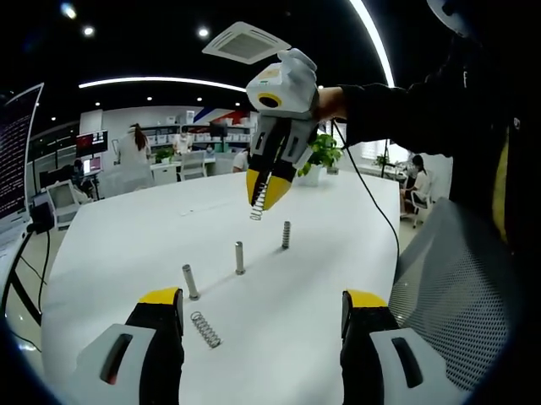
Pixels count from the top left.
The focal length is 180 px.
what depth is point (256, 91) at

6 inches

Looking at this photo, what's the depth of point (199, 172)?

121 inches

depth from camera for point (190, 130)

195 inches

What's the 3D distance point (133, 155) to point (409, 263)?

106 inches

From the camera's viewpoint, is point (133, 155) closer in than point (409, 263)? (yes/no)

No

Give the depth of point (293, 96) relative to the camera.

6 inches

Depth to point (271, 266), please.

12 inches

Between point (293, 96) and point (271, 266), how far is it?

11 inches

